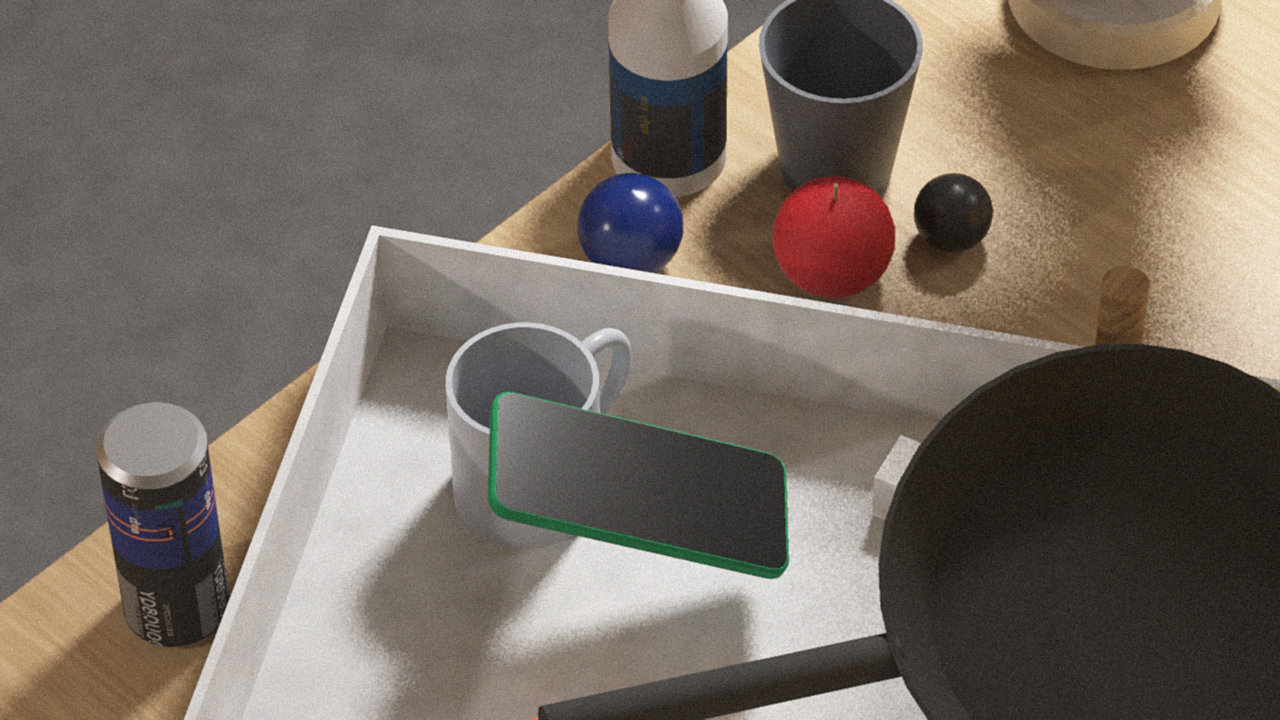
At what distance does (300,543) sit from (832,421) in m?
0.284

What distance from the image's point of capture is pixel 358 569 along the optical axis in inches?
82.07

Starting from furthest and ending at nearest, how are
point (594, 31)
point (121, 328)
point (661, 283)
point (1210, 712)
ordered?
point (594, 31)
point (121, 328)
point (661, 283)
point (1210, 712)

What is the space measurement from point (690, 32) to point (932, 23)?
0.219m

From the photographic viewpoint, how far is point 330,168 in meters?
3.494

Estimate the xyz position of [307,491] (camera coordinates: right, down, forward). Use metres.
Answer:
(-0.167, 0.066, 2.078)

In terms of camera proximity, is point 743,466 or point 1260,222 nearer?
point 743,466

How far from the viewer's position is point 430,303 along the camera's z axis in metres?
2.168

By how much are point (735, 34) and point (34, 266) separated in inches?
25.28

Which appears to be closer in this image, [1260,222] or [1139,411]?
[1139,411]

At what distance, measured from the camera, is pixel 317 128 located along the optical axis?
352.5 centimetres

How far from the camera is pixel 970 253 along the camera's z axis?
2225mm

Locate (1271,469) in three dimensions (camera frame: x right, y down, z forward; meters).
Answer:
(0.303, 0.052, 1.982)

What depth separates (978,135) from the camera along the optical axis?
7.488 feet

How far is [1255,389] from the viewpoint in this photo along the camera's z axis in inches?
77.43

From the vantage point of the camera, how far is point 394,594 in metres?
2.074

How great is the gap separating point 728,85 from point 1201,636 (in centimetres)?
50.0

